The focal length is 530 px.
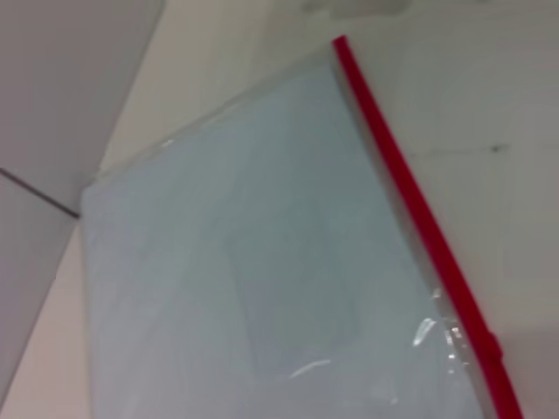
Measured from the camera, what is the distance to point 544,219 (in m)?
0.27

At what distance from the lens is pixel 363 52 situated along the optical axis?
0.38 meters

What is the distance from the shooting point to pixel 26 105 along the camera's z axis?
38.3 centimetres

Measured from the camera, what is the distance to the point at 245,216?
359 millimetres

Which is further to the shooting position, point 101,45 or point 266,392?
point 101,45

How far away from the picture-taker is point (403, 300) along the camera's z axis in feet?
0.93

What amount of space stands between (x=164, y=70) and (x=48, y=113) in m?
0.12

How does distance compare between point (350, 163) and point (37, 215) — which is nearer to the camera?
point (350, 163)

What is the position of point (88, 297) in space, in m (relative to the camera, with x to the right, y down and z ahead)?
(-0.136, 0.063, 0.394)

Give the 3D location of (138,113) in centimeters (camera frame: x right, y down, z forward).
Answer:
(-11.7, -8.5, 46.1)

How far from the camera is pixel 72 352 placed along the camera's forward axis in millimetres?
378

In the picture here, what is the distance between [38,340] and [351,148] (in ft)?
0.88

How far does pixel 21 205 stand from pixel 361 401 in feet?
0.89

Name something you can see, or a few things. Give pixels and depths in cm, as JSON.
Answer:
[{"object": "zipper", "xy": [410, 201], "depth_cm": 30.8}, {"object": "bag", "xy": [244, 261], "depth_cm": 34.3}]

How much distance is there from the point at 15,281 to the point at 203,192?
0.487 ft

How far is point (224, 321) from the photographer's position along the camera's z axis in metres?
0.33

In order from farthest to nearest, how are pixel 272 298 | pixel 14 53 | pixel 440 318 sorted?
1. pixel 14 53
2. pixel 272 298
3. pixel 440 318

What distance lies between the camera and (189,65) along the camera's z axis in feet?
1.52
